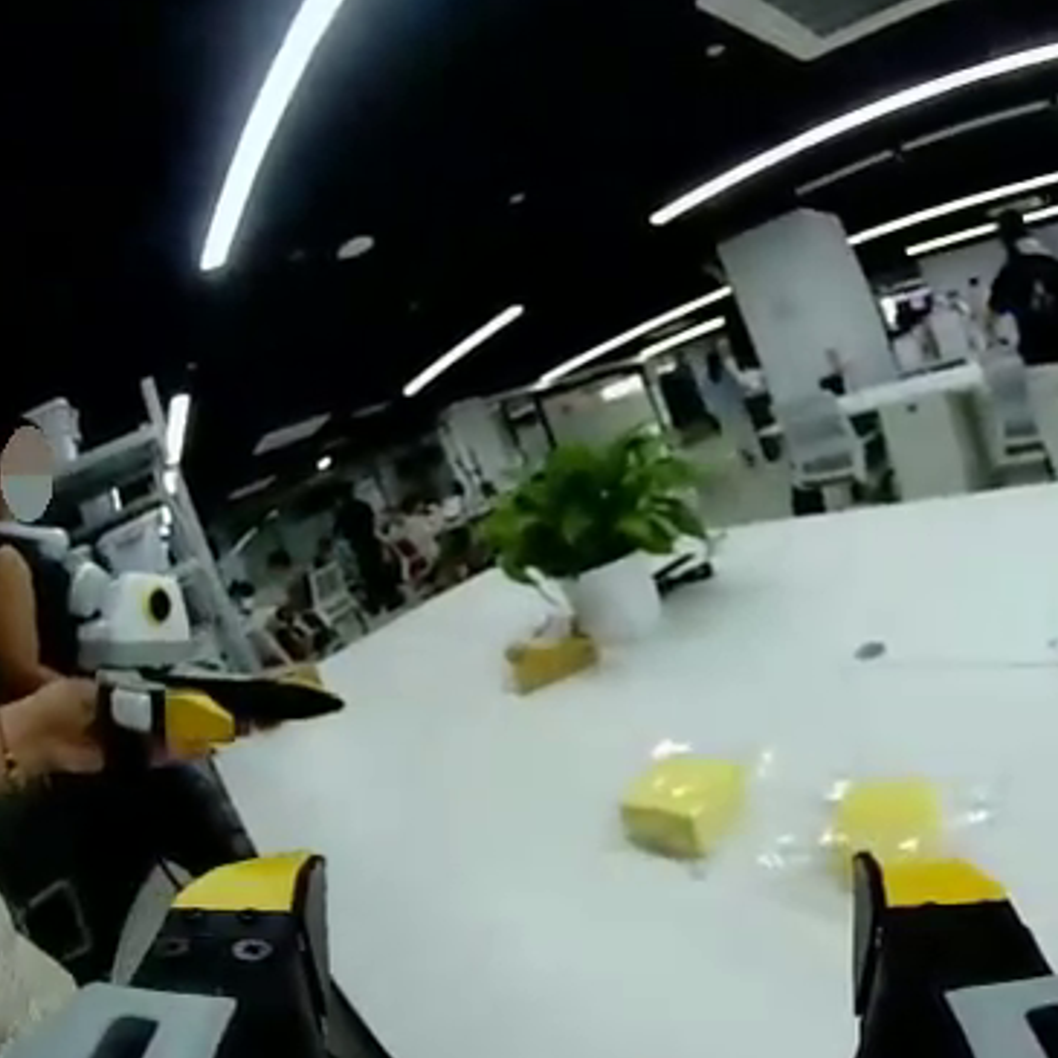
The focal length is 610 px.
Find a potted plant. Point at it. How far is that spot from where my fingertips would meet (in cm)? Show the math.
Where the fingertips would meet: pixel (639, 842), depth ≈ 12.8 cm
Potted plant: pixel (598, 508), depth ≈ 91.5 cm
Ahead = object depth - fingertip depth = 91.5 - 12.8 = 78.7 cm
Right of the fingertips ≈ 0.4 cm
Down from the fingertips ≈ -18.1 cm
Distance = sqrt(ahead^2 + right^2 + down^2) = sqrt(78.7^2 + 0.4^2 + (-18.1)^2) = 80.8 cm
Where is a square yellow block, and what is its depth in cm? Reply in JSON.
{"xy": [682, 804], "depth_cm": 45.5}
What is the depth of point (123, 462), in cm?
196.2
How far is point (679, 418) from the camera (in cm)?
571.8
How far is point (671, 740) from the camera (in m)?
0.64
